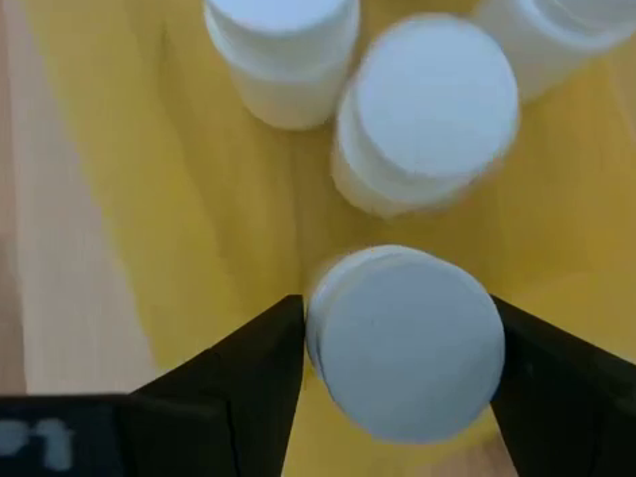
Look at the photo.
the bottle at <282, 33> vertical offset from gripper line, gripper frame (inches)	2.5 up
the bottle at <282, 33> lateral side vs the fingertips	left
